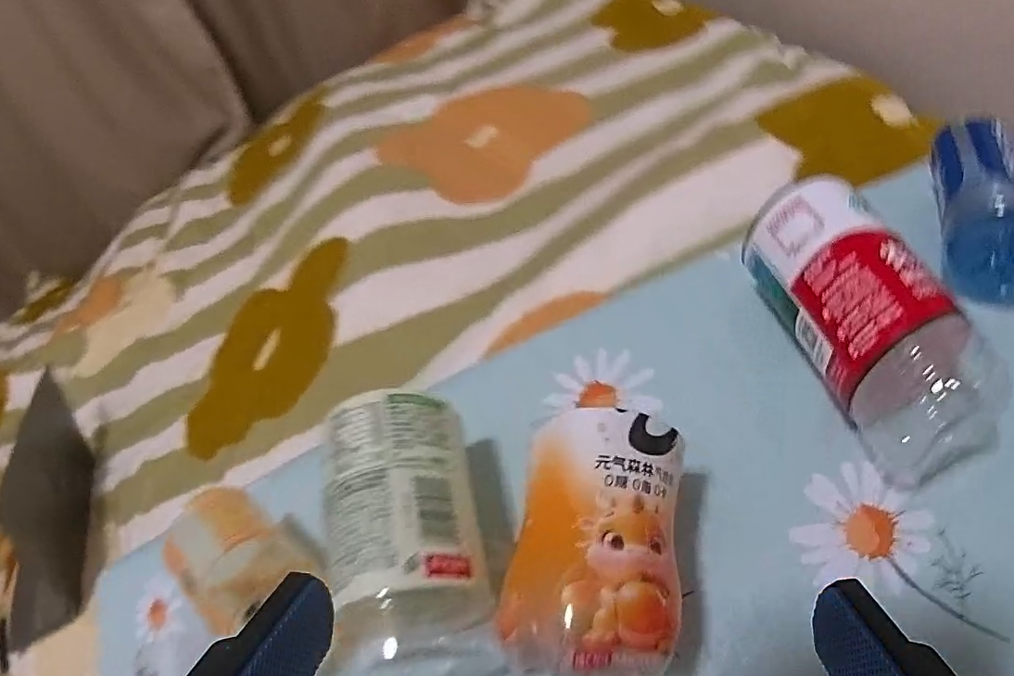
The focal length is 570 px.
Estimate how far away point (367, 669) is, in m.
0.22
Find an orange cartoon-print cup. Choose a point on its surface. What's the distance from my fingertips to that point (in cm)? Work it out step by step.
Where the fingertips would meet: pixel (575, 565), depth ≈ 13.1 cm
Orange cartoon-print cup: pixel (588, 604), depth ≈ 16.1 cm
Ahead = object depth − fingertip depth = 16.1 − 13.1 = 3.0 cm
Right of the fingertips ≈ 0.4 cm
Down from the fingertips ≈ 2.0 cm
Distance = √(ahead² + right² + down²) = √(3.0² + 0.4² + 2.0²) = 3.6 cm
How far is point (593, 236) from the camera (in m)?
0.47
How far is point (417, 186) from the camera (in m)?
0.66
